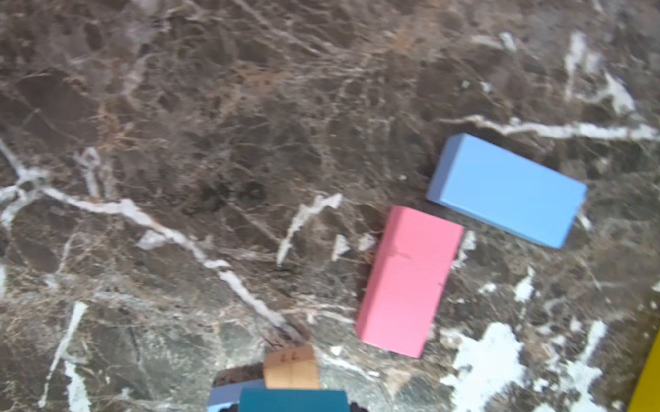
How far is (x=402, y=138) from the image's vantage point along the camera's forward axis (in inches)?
6.41

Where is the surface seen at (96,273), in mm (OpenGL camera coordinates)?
(-110, -30, -144)

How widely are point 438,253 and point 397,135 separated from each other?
0.177 ft

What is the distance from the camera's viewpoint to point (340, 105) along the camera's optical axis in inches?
6.21

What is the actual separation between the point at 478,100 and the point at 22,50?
20.4 cm

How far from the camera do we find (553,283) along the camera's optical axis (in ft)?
0.58

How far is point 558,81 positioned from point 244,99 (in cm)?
14.6

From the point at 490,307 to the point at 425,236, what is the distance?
57 millimetres

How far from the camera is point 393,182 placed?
163mm

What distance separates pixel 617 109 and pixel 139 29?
222 mm

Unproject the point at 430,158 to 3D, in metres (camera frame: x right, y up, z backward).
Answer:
(0.046, 0.020, -0.165)

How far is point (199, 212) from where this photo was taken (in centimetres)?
15.0

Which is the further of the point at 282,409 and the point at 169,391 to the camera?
the point at 169,391

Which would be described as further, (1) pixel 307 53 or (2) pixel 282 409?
(1) pixel 307 53

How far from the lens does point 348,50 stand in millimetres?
157

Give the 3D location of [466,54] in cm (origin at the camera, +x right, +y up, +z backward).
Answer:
(6.1, 6.3, -16.6)

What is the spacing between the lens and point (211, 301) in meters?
0.15

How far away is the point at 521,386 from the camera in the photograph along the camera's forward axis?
17.8cm

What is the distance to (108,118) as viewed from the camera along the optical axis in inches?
5.60

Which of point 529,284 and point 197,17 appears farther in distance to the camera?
point 529,284

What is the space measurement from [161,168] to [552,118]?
7.25 inches
